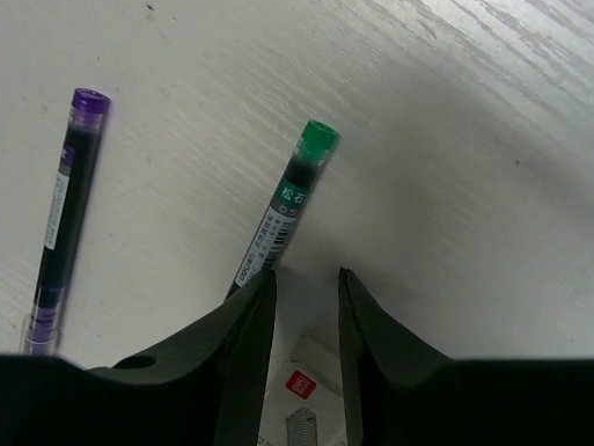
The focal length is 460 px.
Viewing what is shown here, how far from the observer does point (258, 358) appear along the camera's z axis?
0.111 metres

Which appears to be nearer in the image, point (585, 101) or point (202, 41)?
point (585, 101)

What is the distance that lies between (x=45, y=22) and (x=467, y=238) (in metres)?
0.150

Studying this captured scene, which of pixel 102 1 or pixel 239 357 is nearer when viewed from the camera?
pixel 239 357

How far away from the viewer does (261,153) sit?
144 mm

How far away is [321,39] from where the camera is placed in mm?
129

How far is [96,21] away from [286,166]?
7.5 cm

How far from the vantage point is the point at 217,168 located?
0.491 feet

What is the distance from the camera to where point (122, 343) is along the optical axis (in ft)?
0.606

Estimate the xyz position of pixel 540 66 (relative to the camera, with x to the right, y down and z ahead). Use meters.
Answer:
(0.064, -0.041, 0.115)

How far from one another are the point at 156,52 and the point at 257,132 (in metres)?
0.040

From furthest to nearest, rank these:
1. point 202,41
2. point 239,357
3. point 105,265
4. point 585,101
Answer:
point 105,265 > point 202,41 > point 585,101 > point 239,357

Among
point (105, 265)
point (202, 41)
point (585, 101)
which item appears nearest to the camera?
point (585, 101)

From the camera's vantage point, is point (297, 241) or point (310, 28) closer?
point (310, 28)

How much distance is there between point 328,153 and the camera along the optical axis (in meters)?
0.138

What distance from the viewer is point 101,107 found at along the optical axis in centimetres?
15.1

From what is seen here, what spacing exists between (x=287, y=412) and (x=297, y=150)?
0.290 ft

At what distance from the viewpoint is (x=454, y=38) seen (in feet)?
0.391

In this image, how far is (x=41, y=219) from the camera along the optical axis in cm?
17.6

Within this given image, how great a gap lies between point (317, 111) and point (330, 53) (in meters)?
0.017

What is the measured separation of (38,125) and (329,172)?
0.104 m

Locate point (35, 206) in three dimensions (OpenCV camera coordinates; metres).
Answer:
(-0.098, -0.006, 0.175)

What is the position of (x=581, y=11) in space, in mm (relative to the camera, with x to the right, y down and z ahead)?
(71, -53, 109)
